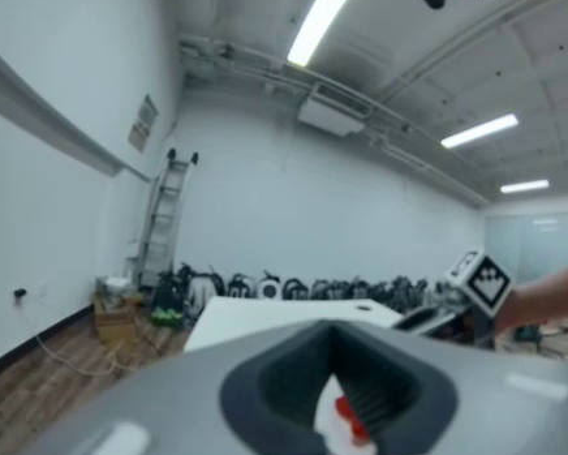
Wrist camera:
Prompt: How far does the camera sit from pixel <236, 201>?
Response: 2867 mm

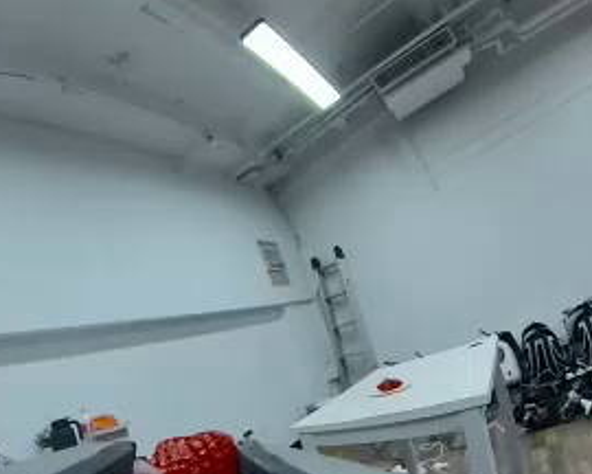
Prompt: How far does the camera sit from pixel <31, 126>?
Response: 1919 mm

